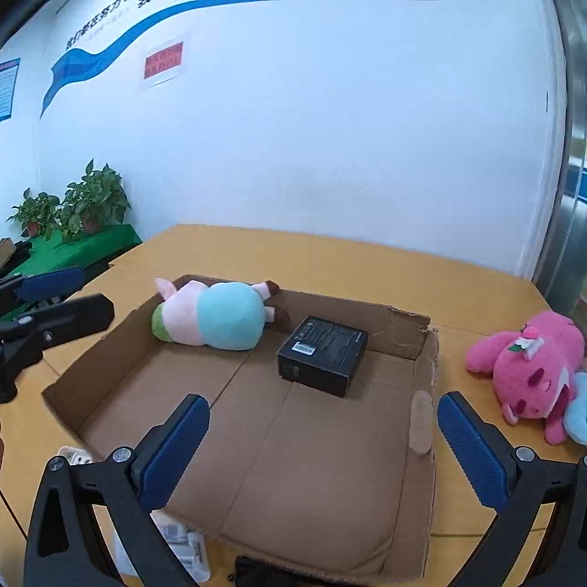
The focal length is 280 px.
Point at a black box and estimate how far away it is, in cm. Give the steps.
Pixel: (323, 354)
Edge pixels: (285, 342), (358, 366)
Apparent size = sqrt((358 - 285)**2 + (366 - 342)**2) = 77 px
Physical size ~ 10.1 cm
Distance from the camera = focal length * physical size / apparent size = 280 * 10.1 / 77 = 36.7 cm
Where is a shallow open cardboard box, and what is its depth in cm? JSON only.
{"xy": [321, 451], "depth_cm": 28.8}
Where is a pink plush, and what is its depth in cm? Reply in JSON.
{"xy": [533, 370], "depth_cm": 27.8}
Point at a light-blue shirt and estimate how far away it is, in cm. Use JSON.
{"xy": [218, 319], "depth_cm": 36.5}
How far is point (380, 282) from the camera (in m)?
0.630
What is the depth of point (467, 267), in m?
0.753
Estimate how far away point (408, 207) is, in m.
0.752
